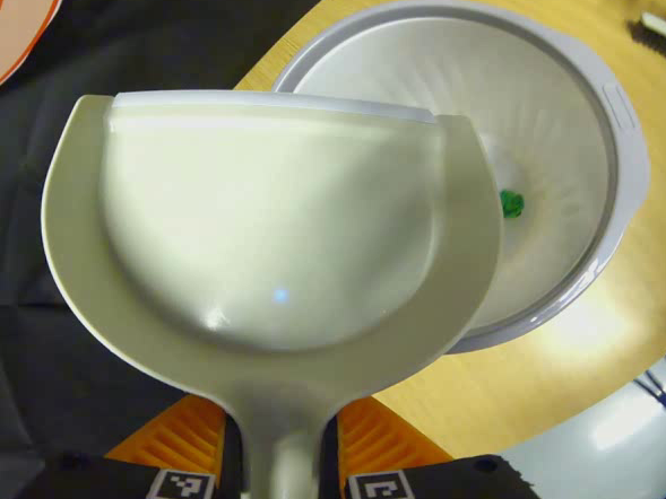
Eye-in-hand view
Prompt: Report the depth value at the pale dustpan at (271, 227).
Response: About 146 millimetres

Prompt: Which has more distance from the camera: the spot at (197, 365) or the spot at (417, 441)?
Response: The spot at (197, 365)

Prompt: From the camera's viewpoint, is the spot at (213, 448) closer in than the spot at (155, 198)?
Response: Yep

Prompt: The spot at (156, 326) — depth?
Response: About 126 millimetres

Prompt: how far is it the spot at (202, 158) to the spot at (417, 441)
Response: About 145 millimetres

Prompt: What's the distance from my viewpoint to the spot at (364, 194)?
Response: About 154 millimetres

